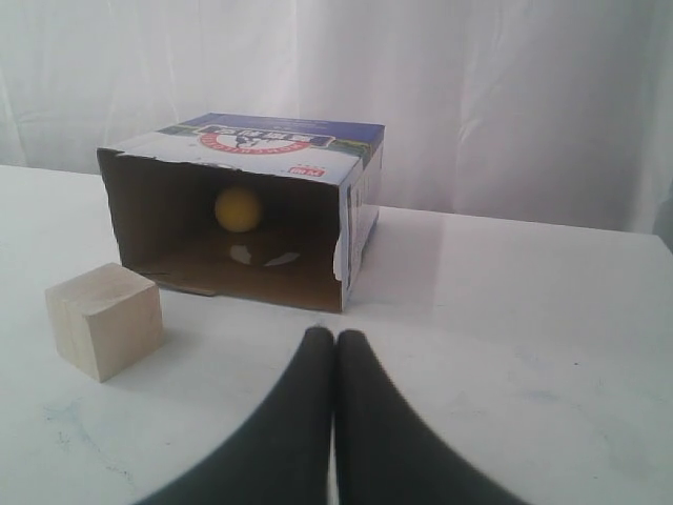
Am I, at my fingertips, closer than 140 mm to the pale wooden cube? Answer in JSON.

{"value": false}

